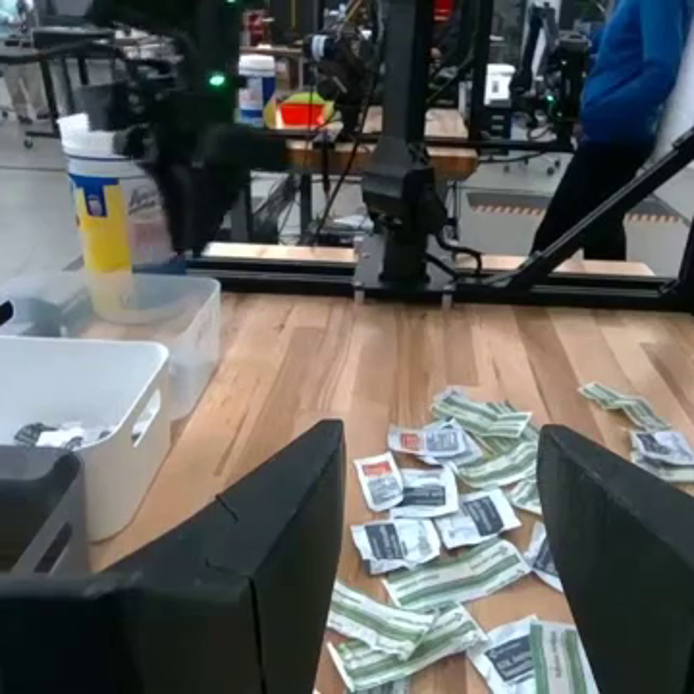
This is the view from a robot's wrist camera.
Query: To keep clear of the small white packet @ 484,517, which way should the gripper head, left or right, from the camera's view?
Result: Left.
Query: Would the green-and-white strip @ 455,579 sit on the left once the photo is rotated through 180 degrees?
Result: Yes.
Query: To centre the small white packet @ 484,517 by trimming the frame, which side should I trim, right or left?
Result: Left.
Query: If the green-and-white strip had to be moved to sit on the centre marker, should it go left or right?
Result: Left.
